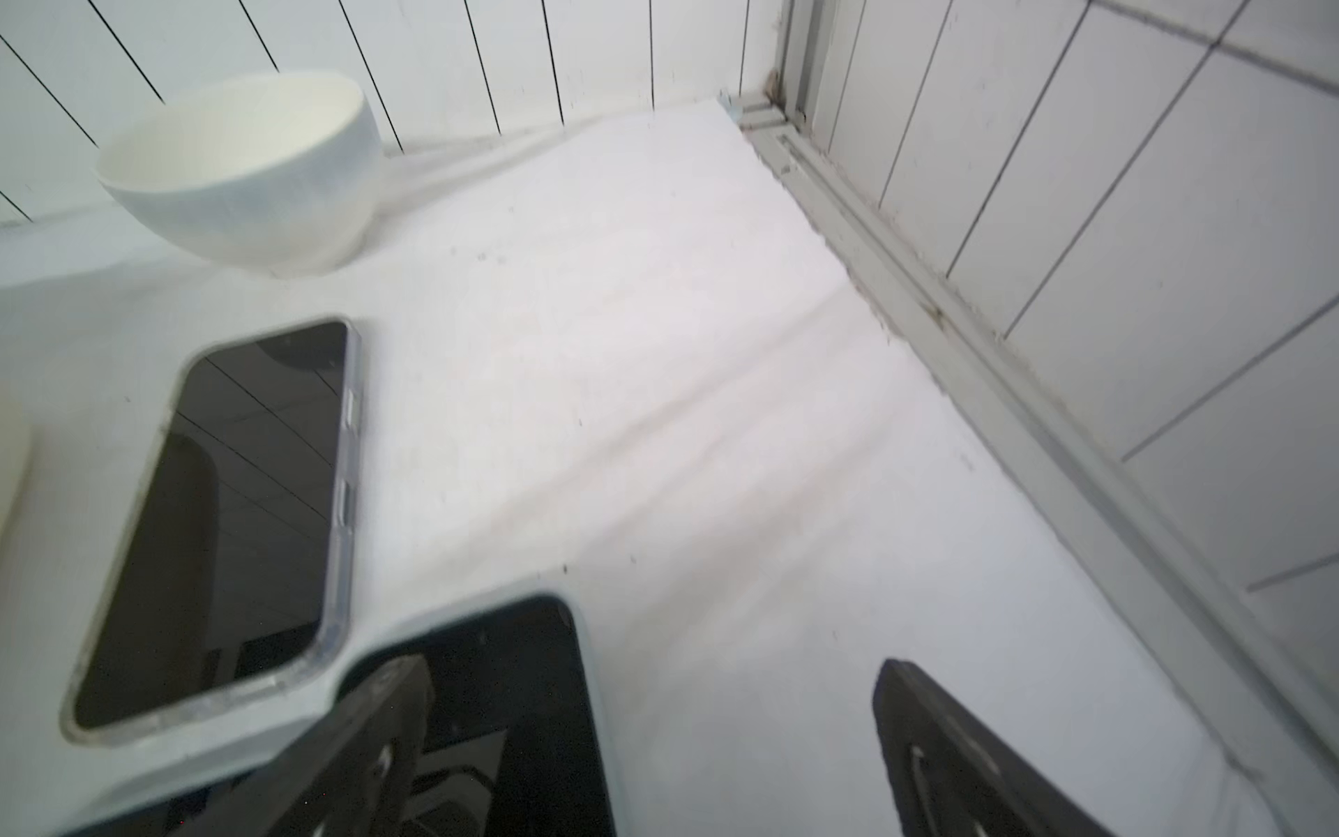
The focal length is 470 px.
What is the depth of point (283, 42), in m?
0.315
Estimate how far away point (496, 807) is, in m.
0.119
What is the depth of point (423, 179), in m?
0.320
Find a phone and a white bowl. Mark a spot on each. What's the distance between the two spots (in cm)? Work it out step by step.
Phone: pixel (225, 612), depth ~ 15.2 cm
White bowl: pixel (272, 207), depth ~ 21.4 cm
Gap in the image plane ~ 15.3 cm
Depth gap = 21.4 - 15.2 = 6.2 cm
Total distance = sqrt(gap in the image plane**2 + depth gap**2) = sqrt(15.3**2 + 6.2**2) = 16.5 cm
